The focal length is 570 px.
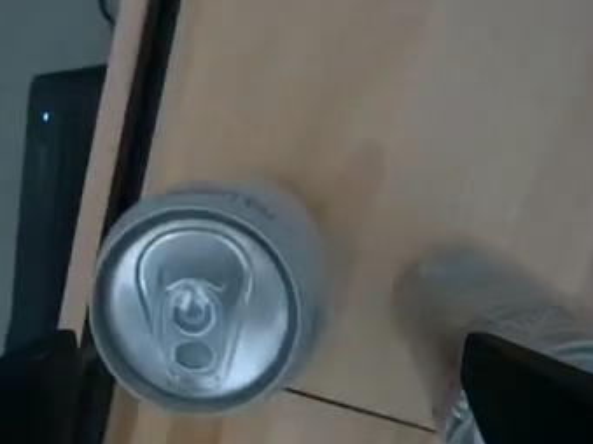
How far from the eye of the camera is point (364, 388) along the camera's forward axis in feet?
0.841

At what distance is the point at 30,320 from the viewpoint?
685mm

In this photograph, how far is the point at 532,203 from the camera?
245mm

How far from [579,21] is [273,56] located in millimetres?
119

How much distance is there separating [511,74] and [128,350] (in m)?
0.186

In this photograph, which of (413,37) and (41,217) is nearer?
(413,37)

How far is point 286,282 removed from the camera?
0.143 m

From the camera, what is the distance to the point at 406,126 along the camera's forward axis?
24.5 centimetres

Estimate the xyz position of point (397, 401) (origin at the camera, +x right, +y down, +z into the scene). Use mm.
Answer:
(45, 81, 256)

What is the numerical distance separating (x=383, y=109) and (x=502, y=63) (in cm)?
4.8

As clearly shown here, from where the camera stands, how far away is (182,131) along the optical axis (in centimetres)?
25.1

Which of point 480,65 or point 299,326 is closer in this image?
point 299,326

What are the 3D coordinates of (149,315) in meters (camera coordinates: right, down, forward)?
(-0.038, 0.024, 0.142)

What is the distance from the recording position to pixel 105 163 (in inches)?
11.39

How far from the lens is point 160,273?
141 millimetres

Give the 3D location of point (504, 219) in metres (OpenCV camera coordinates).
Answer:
(0.085, -0.001, 0.247)

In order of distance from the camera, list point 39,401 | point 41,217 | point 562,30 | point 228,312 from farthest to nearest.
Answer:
1. point 41,217
2. point 562,30
3. point 228,312
4. point 39,401

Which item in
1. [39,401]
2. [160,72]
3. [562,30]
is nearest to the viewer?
[39,401]

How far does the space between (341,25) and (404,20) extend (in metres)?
0.025

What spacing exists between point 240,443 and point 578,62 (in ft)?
0.803

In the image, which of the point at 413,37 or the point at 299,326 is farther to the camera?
the point at 413,37

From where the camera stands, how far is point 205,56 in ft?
0.810
